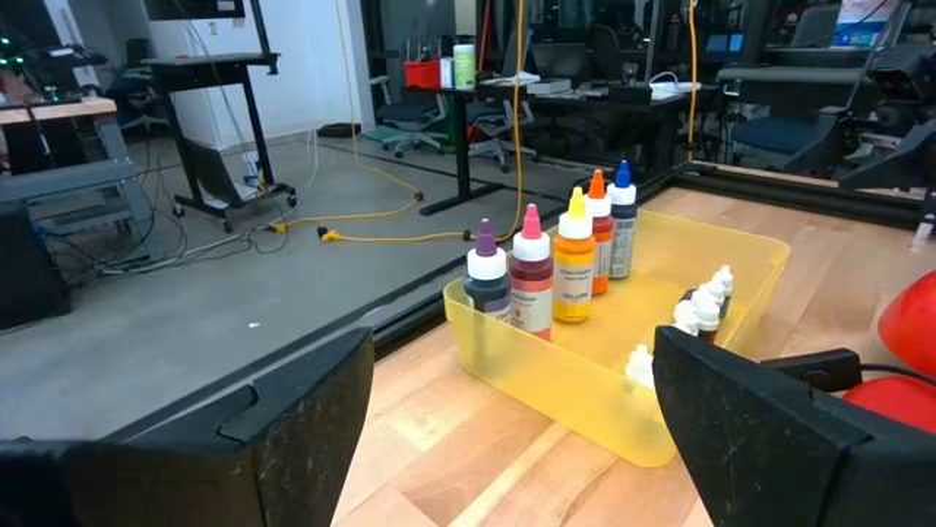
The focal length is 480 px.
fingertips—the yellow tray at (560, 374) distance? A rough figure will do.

It's 203 millimeters.

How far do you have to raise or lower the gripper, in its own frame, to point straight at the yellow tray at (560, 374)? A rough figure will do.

Move 111 millimeters down.

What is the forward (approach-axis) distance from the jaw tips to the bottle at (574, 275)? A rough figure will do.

279 millimeters forward.

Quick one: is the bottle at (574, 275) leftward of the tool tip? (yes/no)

no

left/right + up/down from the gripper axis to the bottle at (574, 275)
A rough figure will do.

You'd move 75 millimeters right and 88 millimeters down.

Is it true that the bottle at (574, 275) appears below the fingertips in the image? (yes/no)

No.

